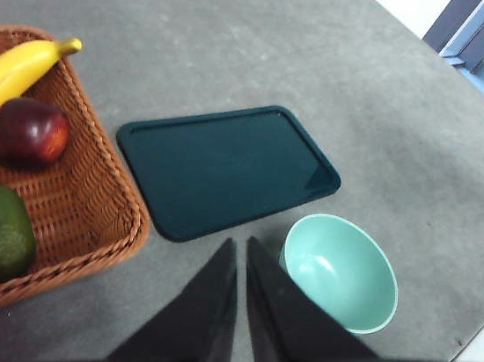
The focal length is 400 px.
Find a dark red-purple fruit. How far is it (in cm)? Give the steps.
Location: (31, 131)
Edge pixels: (25, 169), (35, 99)
Size in the image = √((35 - 25)² + (169 - 99)²) = 71 px
Real size ≈ 6.3 cm
Distance from the camera = focal length × real size / size in the image = 400 × 6.3 / 71 = 35.5 cm
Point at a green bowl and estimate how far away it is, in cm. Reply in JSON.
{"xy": [340, 271], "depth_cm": 43.3}
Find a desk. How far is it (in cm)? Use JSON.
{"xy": [245, 47], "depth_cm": 70.6}
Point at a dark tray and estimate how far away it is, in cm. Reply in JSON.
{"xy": [226, 167], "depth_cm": 48.9}
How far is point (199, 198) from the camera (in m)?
0.44
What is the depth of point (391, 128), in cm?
69.6
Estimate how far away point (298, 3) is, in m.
0.92
